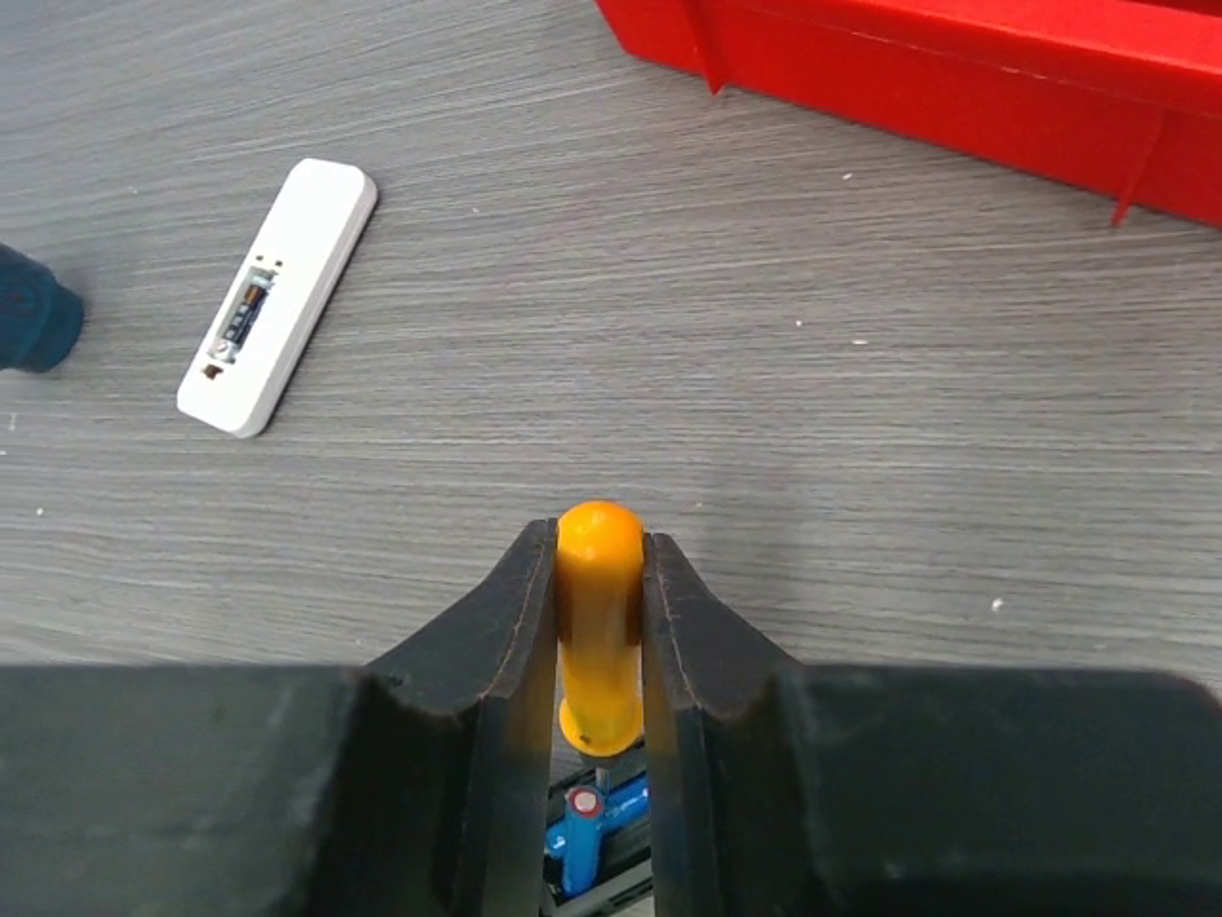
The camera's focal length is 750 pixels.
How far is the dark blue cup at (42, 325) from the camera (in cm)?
39.3
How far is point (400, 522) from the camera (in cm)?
29.1
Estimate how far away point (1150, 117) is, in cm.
18.1
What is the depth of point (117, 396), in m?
0.375
